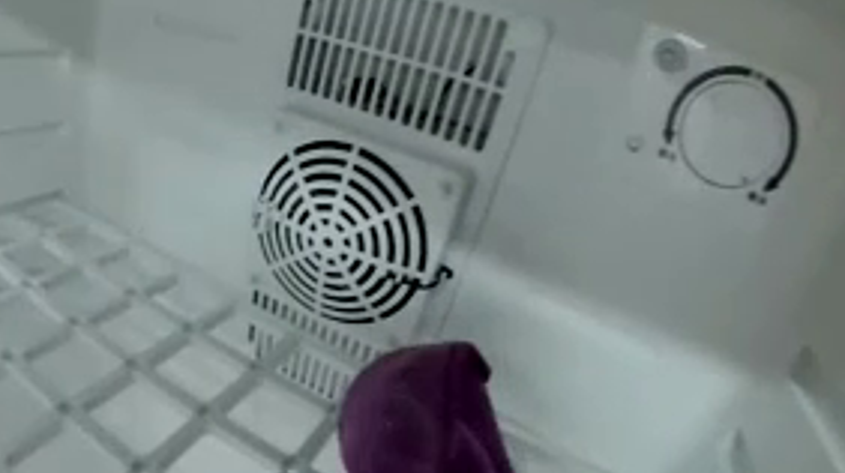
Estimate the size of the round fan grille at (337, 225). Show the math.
Actual size ≈ 7.7 cm
Edges: (282, 154), (403, 311)
Size in the image = √((403 − 282)² + (311 − 154)²) = 198 px
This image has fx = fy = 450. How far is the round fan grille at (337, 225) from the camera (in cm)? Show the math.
Depth = focal length × actual size / size in the image = 450 × 7.7 / 198 = 17.5 cm
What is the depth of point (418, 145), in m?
0.150
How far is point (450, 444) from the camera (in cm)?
10.5
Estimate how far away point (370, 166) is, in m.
0.158
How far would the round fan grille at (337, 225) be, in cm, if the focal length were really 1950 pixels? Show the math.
Depth = focal length × actual size / size in the image = 1950 × 7.7 / 198 = 75.8 cm
